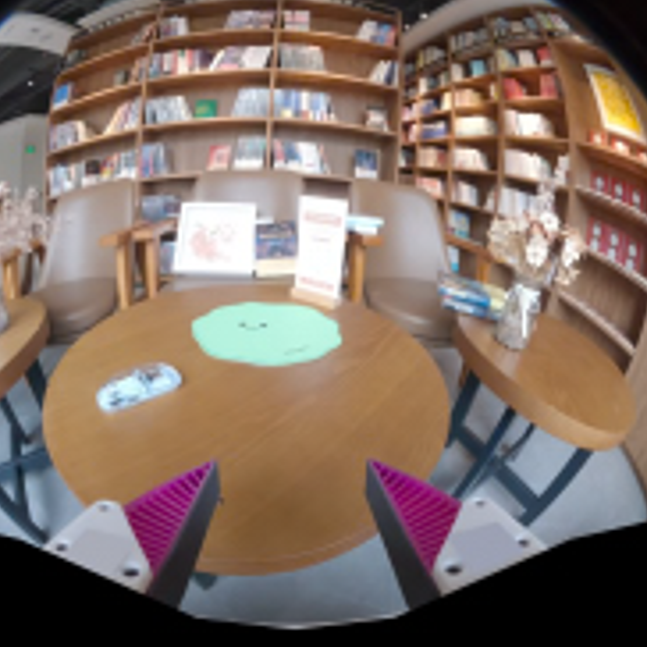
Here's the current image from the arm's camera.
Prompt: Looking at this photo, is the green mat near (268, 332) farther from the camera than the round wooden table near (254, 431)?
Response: Yes

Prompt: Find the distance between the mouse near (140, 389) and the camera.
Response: 32.3 centimeters

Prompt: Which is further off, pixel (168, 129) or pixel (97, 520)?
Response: Pixel (168, 129)

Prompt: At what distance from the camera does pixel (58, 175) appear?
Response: 142.2 centimeters

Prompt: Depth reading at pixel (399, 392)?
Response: 40.7 centimeters

